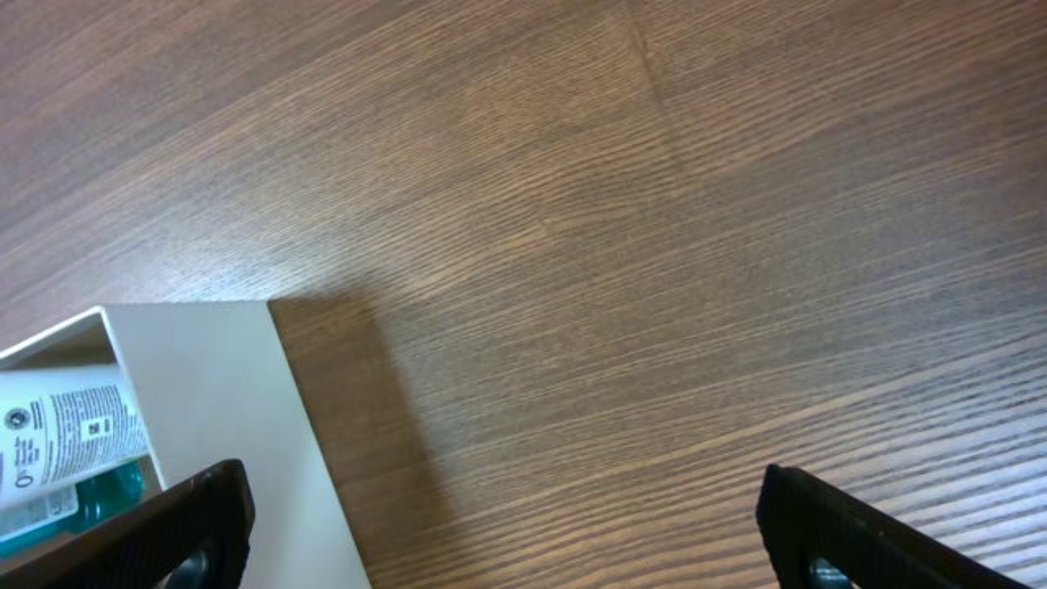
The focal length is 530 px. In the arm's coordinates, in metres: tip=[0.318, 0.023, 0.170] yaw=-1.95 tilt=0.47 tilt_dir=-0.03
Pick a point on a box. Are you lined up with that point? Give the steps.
Box: pixel (193, 350)
Going straight down, the gripper lands at: (581, 365)
Offset right in the picture ≈ -0.173 m
Offset up in the picture ≈ 0.010 m
Picture right, in the arm's axes = (cos(yaw), sin(yaw)) = (cos(-1.95), sin(-1.95)) = (-0.370, -0.929)
Picture up, in the arm's axes = (-sin(yaw), cos(yaw)) = (0.929, -0.370)
Move = offset right × picture right + offset up × picture up = -0.173 × (-0.370, -0.929) + 0.010 × (0.929, -0.370) = (0.073, 0.157) m
Goal = tip + move = (0.318, 0.023) + (0.073, 0.157) = (0.391, 0.180) m
Distance to move = √(0.073² + 0.157²) = 0.173 m
Lined up (within 0.02 m)? 0.173 ≥ 0.02, so no
